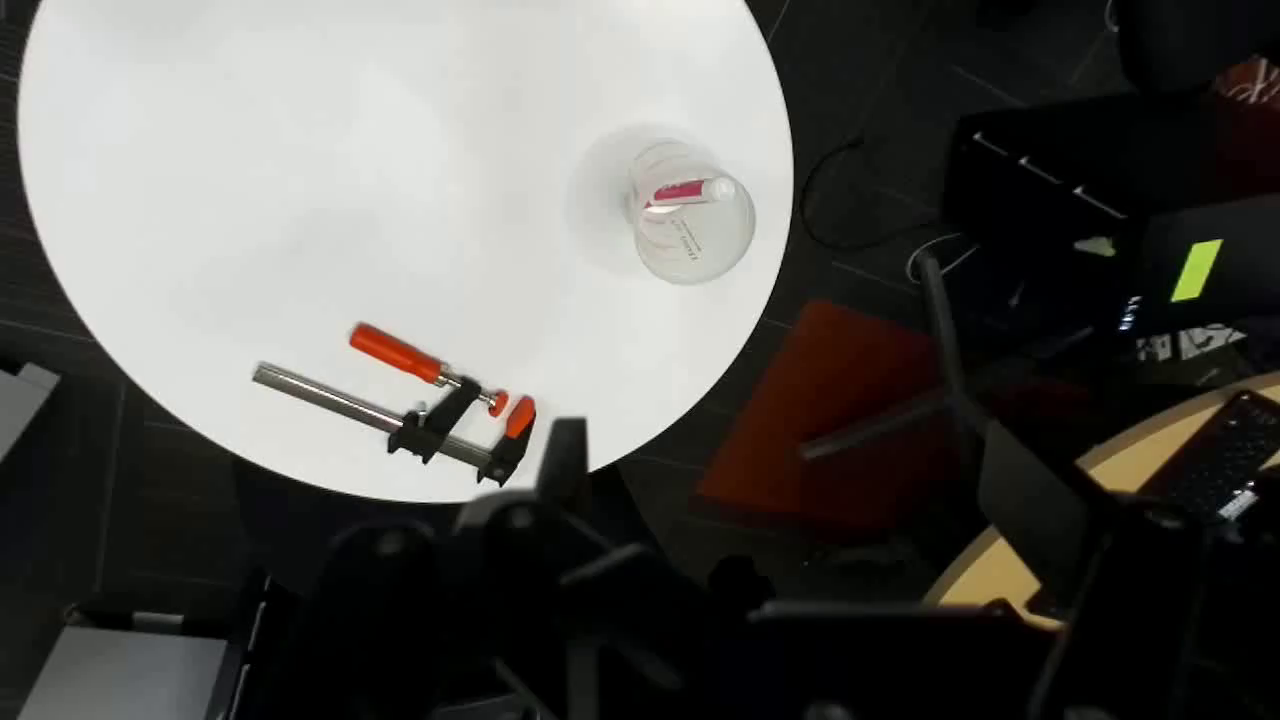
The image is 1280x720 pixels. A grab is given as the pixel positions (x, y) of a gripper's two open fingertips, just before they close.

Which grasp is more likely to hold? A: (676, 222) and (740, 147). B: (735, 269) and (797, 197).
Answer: A

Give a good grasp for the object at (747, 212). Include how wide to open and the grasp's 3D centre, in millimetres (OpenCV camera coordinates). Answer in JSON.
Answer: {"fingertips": [[703, 148], [759, 228]], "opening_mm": 83, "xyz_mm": [66, -131, 557]}

